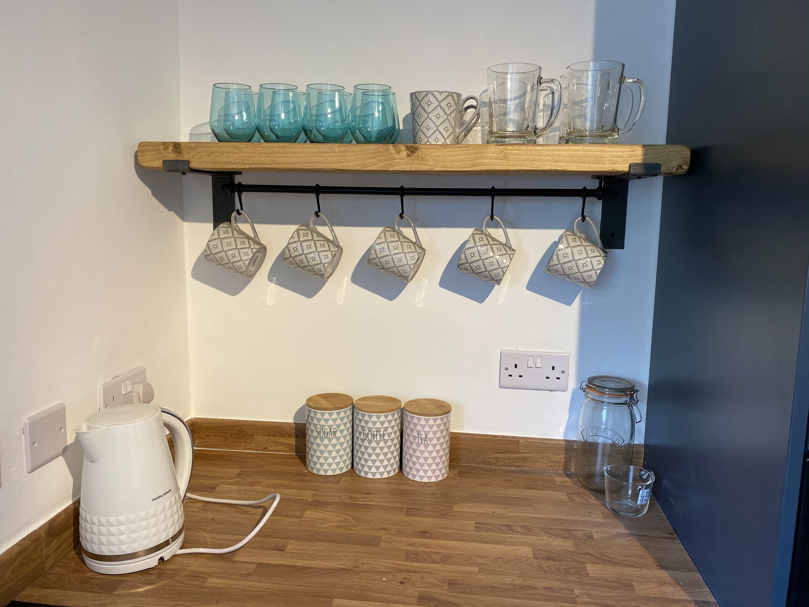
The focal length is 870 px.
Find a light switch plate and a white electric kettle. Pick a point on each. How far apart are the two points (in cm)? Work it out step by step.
Light switch plate: at (44, 436), depth ≈ 126.4 cm
White electric kettle: at (133, 486), depth ≈ 124.4 cm
Gap across the image ≈ 15.0 cm
Depth gap = 126.4 − 124.4 = 2.0 cm
Total distance = √(gap across the image² + depth gap²) = √(15.0² + 2.0²) = 15.1 cm
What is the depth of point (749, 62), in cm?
121.5
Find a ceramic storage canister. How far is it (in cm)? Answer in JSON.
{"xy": [328, 433], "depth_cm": 156.3}
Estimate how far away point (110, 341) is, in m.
1.42
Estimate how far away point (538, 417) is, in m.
1.63
